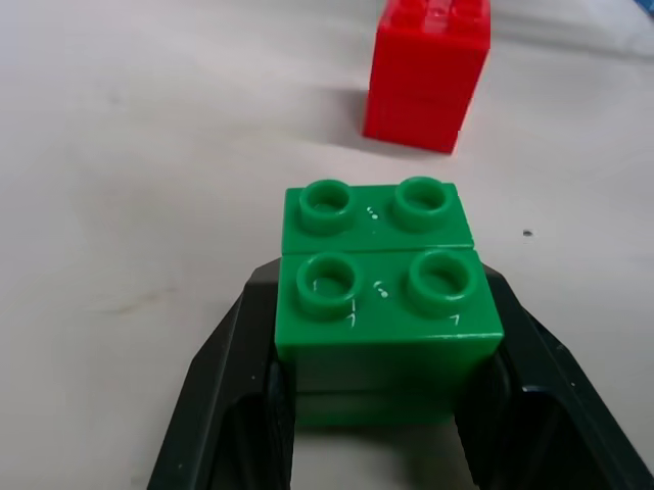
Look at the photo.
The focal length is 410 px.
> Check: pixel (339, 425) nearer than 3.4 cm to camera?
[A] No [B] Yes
[A] No
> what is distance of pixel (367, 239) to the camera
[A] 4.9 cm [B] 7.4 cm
[B] 7.4 cm
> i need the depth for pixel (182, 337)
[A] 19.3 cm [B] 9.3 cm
[B] 9.3 cm
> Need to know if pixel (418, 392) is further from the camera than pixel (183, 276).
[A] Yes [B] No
[B] No
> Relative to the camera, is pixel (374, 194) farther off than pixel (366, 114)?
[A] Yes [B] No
[B] No
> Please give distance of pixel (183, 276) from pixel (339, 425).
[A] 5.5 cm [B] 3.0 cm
[A] 5.5 cm
